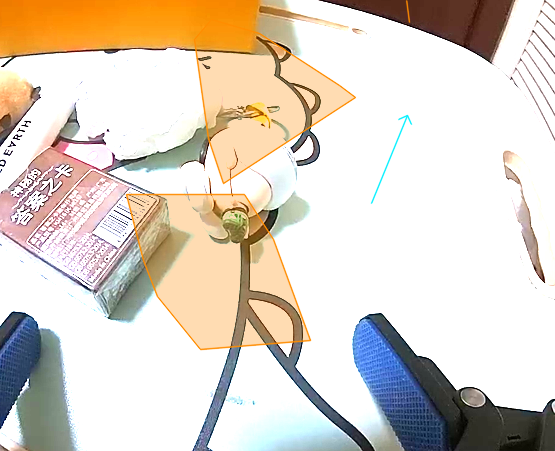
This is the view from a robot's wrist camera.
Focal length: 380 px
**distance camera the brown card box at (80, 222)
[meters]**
0.105 meters

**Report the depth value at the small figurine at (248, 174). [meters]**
0.120 meters

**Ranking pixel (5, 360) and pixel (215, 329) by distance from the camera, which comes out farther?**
Pixel (215, 329)

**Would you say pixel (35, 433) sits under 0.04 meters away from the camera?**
No

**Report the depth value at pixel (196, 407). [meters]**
0.100 meters

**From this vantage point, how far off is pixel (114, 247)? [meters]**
0.104 meters

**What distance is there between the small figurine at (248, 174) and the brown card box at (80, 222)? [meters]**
0.056 meters

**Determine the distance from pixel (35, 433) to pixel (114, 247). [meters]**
0.065 meters

